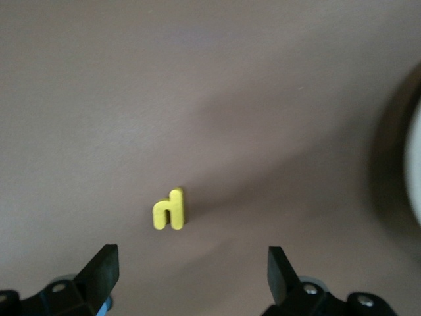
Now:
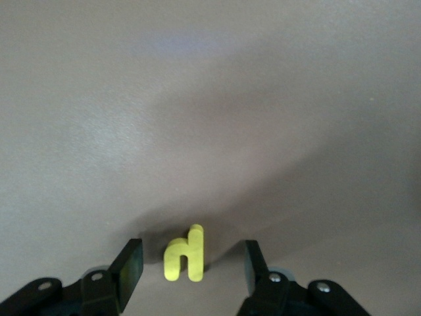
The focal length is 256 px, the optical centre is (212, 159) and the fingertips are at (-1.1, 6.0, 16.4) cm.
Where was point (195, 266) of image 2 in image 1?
[176, 216]
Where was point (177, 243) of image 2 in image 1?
[162, 201]
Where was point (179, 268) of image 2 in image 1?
[164, 219]
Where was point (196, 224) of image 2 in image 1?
[177, 186]
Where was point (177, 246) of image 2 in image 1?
[162, 203]
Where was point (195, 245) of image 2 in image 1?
[175, 202]
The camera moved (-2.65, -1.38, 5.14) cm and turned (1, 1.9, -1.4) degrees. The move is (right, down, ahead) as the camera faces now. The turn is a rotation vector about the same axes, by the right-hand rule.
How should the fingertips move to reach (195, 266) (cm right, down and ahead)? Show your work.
Same point in image 1: (176, 216)
Lens distortion: small
Without the rotation = (176, 216) rotated by (-1, -1.9, 1.4) degrees = (166, 220)
Parallax in y = 220 − 266 = -46 px
Pixels from centre = 220 − 159 = 61 px
Depth = (focal length × move down − pixels from centre × move ahead) / parallax = (256 × (-1.38) − 61 × 5.14) / (-46) = (-353.28 − 313.54) / (-46) = -666.82 / (-46) = 14.5 cm
Right of the camera = (x − centre x) × depth / focal length = (195 − 212) × 14.5 / 256 = -1.0 cm
Down from the camera = (y − centre y) × depth / focal length = (266 − 159) × 14.5 / 256 = 6.1 cm
Offset = (right, down, depth) − fingertips = (-1.0, 6.1, 14.5) − (-1.1, 6.0, 16.4) = (0.1, 0.1, -1.9) cm
Between the fingers? yes
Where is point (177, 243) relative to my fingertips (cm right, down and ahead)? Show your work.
Same point in image 1: (162, 201)
Lens distortion: small
Without the rotation = (162, 201) rotated by (-1, -1.9, 1.4) degrees = (152, 205)
Parallax in y = 205 − 243 = -38 px
Pixels from centre = 205 − 159 = 46 px
Depth = (focal length × move down − pixels from centre × move ahead) / parallax = (256 × (-1.38) − 46 × 5.14) / (-38) = (-353.28 − 236.44) / (-38) = -589.72 / (-38) = 15.5 cm
Right of the camera = (x − centre x) × depth / focal length = (177 − 212) × 15.5 / 256 = -2.1 cm
Down from the camera = (y − centre y) × depth / focal length = (243 − 159) × 15.5 / 256 = 5.1 cm
Offset = (right, down, depth) − fingertips = (-2.1, 5.1, 15.5) − (-1.1, 6.0, 16.4) = (-1.0, -0.9, -0.9) cm
Between the fingers? yes
